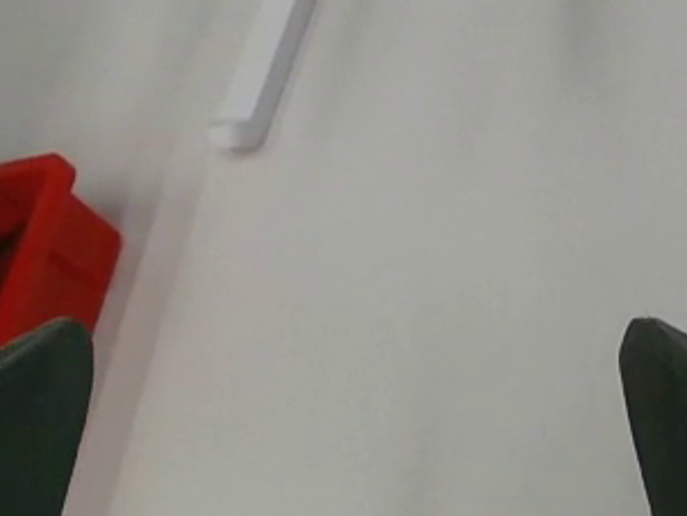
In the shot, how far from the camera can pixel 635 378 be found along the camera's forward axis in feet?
0.469

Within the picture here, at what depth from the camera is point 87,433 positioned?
539 millimetres

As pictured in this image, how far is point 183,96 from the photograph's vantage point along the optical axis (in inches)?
25.54

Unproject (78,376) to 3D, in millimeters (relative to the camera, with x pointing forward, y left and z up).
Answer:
(144, 42, -19)

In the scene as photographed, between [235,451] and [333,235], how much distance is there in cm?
13.0

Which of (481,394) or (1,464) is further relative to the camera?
(481,394)

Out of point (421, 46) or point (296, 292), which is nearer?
point (296, 292)

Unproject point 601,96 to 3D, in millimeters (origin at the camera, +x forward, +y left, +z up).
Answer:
(461, -136, 85)

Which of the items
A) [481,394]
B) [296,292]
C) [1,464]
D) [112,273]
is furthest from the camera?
[112,273]

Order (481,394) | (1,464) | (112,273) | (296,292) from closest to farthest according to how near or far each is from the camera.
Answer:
(1,464) < (481,394) < (296,292) < (112,273)

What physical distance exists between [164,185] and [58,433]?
1.601 feet

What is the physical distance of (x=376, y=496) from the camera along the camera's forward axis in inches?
16.63

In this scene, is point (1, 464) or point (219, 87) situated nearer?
point (1, 464)

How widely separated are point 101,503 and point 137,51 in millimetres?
366

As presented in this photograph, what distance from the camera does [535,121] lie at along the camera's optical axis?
476 millimetres

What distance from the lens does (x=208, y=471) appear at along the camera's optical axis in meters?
0.479

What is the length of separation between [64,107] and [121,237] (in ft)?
0.597

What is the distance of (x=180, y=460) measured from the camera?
492mm

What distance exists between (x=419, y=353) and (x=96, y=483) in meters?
0.207

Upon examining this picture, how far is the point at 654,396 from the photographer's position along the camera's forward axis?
0.439 feet

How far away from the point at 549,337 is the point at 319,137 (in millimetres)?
212

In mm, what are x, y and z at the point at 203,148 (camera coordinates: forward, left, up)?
(609, 95, 75)

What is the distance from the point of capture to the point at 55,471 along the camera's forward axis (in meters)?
0.136
